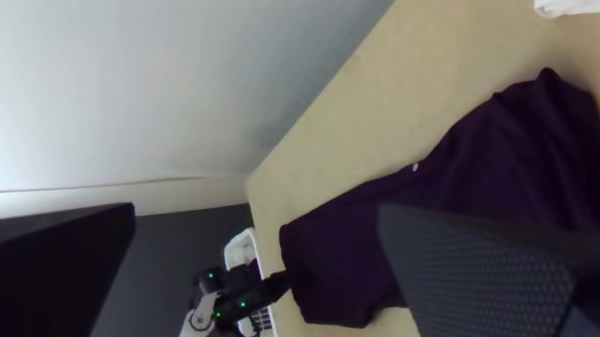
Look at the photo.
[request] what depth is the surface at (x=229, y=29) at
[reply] 636 millimetres
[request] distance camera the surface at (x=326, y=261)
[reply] 702 millimetres
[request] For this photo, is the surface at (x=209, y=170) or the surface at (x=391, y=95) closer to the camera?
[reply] the surface at (x=391, y=95)
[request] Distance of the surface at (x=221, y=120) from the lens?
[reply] 989 millimetres
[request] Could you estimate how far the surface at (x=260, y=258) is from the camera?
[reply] 1036 millimetres
